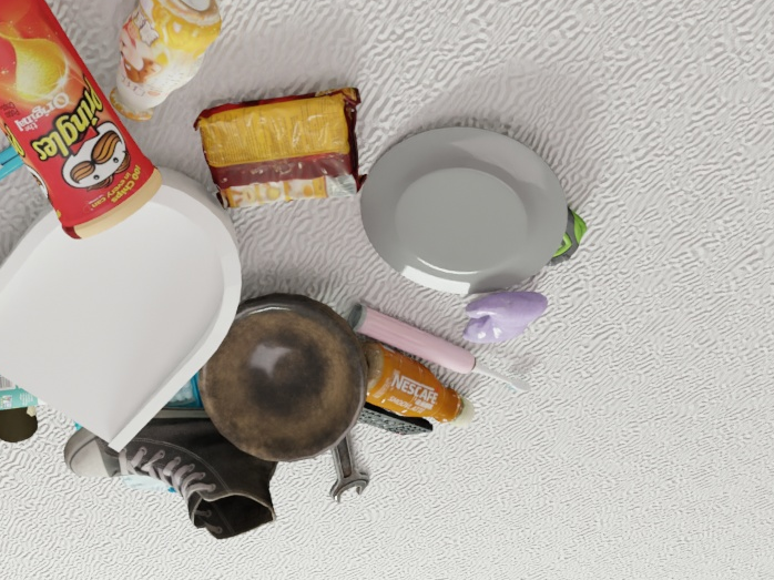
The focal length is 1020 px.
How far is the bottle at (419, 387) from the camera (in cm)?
105.6
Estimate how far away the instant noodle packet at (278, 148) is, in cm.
83.7
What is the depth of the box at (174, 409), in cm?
110.5
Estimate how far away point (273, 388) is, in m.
0.944
